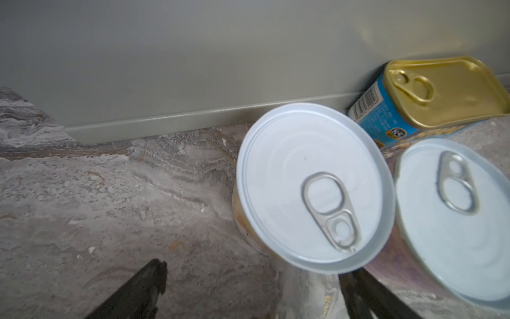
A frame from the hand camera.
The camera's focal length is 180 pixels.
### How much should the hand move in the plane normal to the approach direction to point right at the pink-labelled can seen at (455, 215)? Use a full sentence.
The sideways and vertical offset from the gripper's axis to the pink-labelled can seen at (455, 215) is 10.2 cm right and 2.7 cm up.

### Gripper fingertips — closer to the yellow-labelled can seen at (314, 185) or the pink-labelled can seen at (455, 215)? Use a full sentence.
Comparing the yellow-labelled can seen at (314, 185) with the pink-labelled can seen at (455, 215), the fingertips are nearer to the yellow-labelled can.

